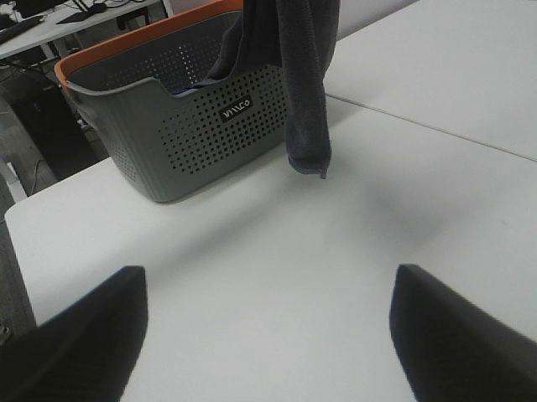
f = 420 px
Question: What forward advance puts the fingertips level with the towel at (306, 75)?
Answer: 0.24 m

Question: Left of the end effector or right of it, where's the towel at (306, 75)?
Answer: right

